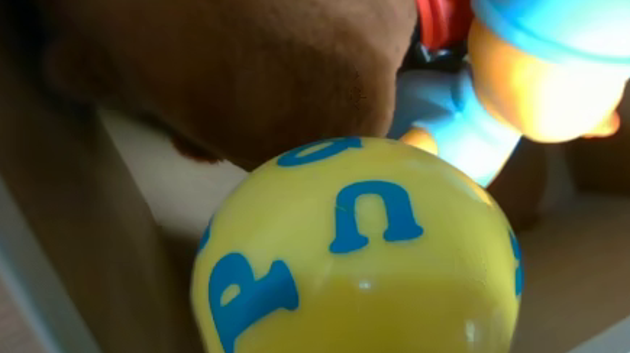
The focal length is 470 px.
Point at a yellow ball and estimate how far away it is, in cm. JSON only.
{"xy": [358, 271], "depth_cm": 5.9}
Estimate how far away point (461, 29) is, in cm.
14.9
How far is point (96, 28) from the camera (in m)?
0.114
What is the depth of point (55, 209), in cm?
10.5
